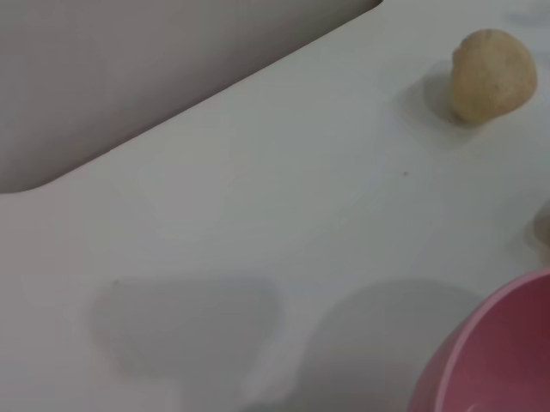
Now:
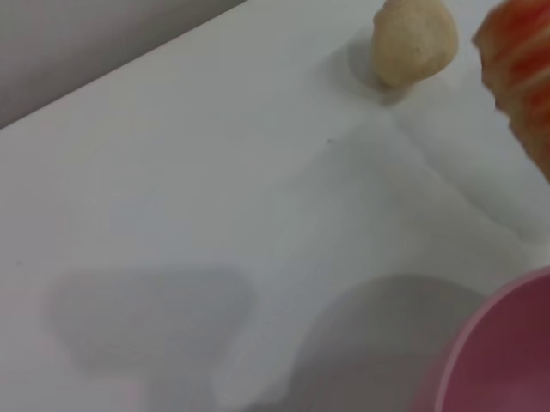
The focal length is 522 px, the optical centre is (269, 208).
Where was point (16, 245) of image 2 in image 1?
[116, 265]
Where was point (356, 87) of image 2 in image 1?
[432, 121]
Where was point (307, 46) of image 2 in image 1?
[383, 81]
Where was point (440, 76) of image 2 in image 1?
[517, 111]
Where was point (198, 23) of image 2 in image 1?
[277, 58]
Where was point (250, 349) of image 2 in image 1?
[331, 374]
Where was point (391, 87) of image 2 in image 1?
[467, 121]
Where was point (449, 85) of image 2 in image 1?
[526, 120]
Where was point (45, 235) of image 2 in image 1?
[142, 257]
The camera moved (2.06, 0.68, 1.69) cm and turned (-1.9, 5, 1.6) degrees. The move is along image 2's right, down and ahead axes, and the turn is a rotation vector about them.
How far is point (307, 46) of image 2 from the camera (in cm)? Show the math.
Match in image 1: (383, 81)
Lens distortion: small
Corrected for the turn = (383, 81) rotated by (1.9, -5, -1.6) degrees = (333, 62)
Parallax in x = 333 − 307 = 26 px
Pixels from centre = 333 − 269 = 64 px
Depth = (focal length × move right − pixels from centre × move ahead) / parallax = (522 × 2.06 − 64 × 1.69) / 26 = (1075.32 − 108.16) / 26 = 967.16 / 26 = 37.2 cm
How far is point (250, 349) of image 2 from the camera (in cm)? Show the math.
Match in image 1: (331, 374)
Lens distortion: small
Corrected for the turn = (331, 374) rotated by (1.9, -5, -1.6) degrees = (289, 353)
Parallax in x = 289 − 250 = 39 px
Pixels from centre = 289 − 269 = 20 px
Depth = (focal length × move right − pixels from centre × move ahead) / parallax = (522 × 2.06 − 20 × 1.69) / 39 = (1075.32 − 33.8) / 39 = 1041.52 / 39 = 26.7 cm
